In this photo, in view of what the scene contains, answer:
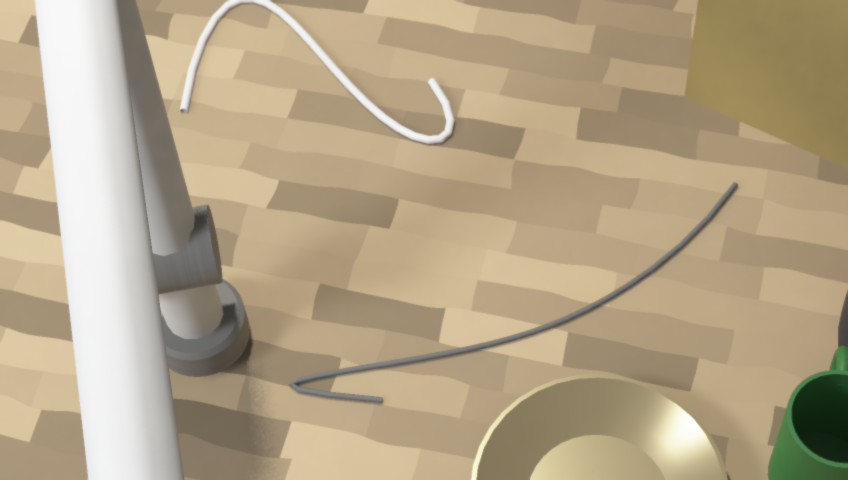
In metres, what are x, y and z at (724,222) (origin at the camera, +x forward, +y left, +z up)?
(1.254, -0.232, 0.014)

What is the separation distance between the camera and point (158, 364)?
2.469 feet

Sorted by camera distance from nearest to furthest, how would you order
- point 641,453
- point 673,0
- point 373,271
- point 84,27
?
point 84,27, point 641,453, point 373,271, point 673,0

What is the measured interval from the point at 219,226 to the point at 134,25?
33.1 cm

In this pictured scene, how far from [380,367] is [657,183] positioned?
26.7 centimetres

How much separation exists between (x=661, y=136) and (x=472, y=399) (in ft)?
0.906

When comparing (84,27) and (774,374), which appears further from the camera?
(774,374)

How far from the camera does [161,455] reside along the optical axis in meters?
0.728

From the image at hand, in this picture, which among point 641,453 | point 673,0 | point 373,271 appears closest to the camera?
point 641,453

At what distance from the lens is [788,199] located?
1.262 meters

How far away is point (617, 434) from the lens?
1161 millimetres

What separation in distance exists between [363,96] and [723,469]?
429 mm

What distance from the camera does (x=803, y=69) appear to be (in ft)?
3.966

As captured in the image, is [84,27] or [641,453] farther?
[641,453]

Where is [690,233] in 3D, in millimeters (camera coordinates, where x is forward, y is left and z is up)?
(1245, -205, 5)

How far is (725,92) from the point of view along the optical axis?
1283 millimetres

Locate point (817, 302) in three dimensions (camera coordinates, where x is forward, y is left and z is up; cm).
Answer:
(121.4, -29.5, -4.7)

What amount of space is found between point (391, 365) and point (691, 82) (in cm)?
33.7

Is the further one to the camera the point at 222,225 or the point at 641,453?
the point at 222,225

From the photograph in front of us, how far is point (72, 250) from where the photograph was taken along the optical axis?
0.774m

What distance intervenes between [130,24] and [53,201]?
36.9 centimetres

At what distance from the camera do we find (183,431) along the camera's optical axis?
1.186 metres

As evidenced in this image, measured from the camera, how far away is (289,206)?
1.283 metres
